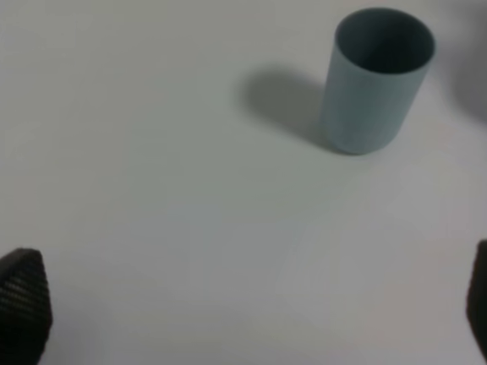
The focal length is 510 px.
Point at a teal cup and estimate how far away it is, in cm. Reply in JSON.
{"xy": [378, 81], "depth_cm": 34.2}
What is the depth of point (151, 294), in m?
0.351
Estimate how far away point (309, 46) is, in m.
0.495
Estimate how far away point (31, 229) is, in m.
0.385
